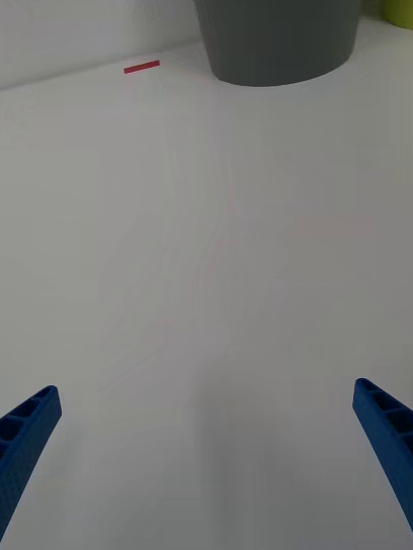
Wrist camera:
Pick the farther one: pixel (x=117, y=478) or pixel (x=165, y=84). Pixel (x=165, y=84).
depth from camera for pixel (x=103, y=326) ~22.9cm.
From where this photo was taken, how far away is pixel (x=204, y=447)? ~17.3cm.
